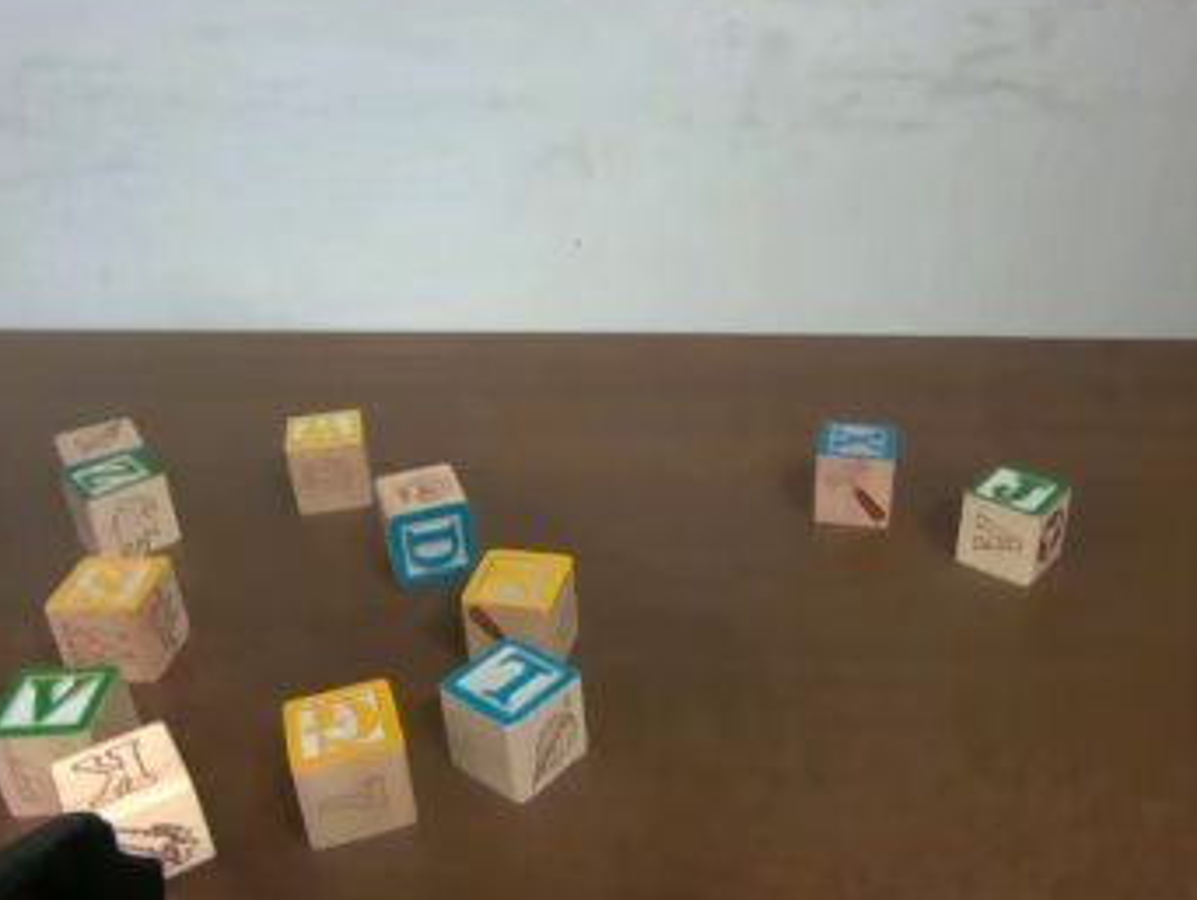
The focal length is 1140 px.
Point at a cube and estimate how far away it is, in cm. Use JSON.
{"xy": [348, 737], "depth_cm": 31.3}
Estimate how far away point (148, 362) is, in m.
0.621
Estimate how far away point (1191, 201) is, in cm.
58.9
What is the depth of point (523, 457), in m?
0.518
